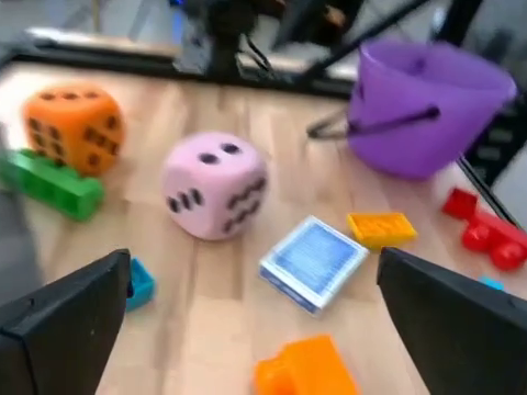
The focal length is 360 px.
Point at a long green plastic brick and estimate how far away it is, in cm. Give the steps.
Position in the image: (26, 171)
Opposite edges: (36, 199), (54, 163)
Size in pixels = √((54 − 36)² + (199 − 163)²) = 40 px
Physical size ≈ 4.1 cm
Depth = focal length × physical size ÷ size in pixels = 360 × 4.1 ÷ 40 = 36.9 cm
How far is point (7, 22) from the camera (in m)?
3.151
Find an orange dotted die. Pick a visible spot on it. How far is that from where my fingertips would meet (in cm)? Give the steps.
Where the fingertips would meet: at (259, 263), depth ≈ 11.0 cm
Orange dotted die: at (73, 116), depth ≈ 35.9 cm
Forward = object depth − fingertip depth = 35.9 − 11.0 = 24.9 cm
Right of the fingertips ≈ -16.6 cm
Down from the fingertips ≈ -10.4 cm
Distance = √(forward² + right² + down²) = √(24.9² + (-16.6)² + (-10.4)²) = 31.7 cm
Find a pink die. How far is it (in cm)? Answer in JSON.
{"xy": [214, 165], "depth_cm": 31.5}
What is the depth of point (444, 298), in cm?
8.0
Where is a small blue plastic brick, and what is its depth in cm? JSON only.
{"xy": [141, 278], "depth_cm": 28.9}
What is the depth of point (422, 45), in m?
0.494
